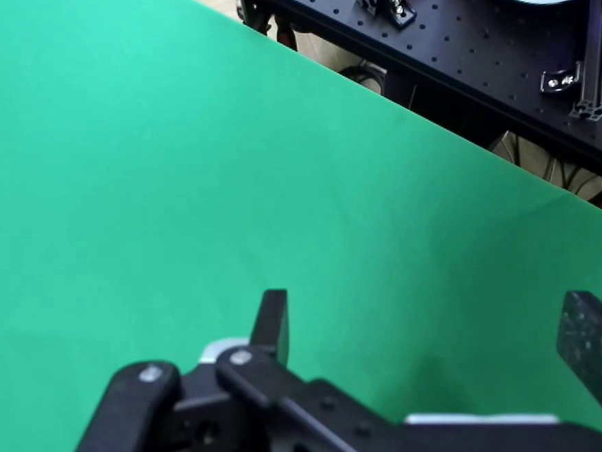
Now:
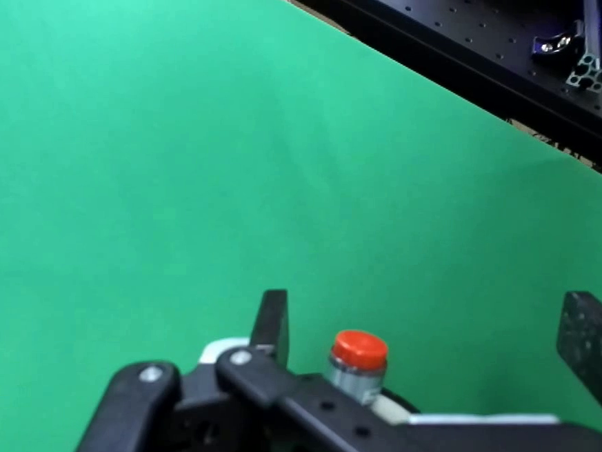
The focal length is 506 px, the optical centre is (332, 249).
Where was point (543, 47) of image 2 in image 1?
[550, 82]
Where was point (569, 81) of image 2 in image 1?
[571, 114]
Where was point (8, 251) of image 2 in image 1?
[202, 332]
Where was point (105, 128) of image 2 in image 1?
[231, 229]
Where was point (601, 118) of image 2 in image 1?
[595, 147]
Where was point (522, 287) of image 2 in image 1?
[521, 312]
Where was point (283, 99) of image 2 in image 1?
[345, 179]
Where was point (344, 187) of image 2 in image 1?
[396, 250]
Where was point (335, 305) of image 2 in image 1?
[398, 342]
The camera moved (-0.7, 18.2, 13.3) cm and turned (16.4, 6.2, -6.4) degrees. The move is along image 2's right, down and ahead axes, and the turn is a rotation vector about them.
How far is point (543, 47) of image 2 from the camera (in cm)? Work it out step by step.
In image 1: (550, 82)
Lens distortion: small
Without the rotation = (550, 82) rotated by (-16.4, -6.2, 6.4) degrees = (488, 256)
Disparity in y = 256 - 47 = 209 px
Pixels from centre = 256 - 249 = 7 px
Depth = (focal length * move down - pixels from centre * move ahead) / disparity = (506 * 18.2 - 7 * 13.3) / 209 = (9209.2 - 93.1) / 209 = 9116.1 / 209 = 43.6 cm
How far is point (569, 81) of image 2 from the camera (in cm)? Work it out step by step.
In image 1: (571, 114)
Lens distortion: small
Without the rotation = (571, 114) rotated by (-16.4, -6.2, 6.4) degrees = (506, 287)
Disparity in y = 287 - 81 = 206 px
Pixels from centre = 287 - 249 = 38 px
Depth = (focal length * move down - pixels from centre * move ahead) / disparity = (506 * 18.2 - 38 * 13.3) / 206 = (9209.2 - 505.4) / 206 = 8703.8 / 206 = 42.3 cm
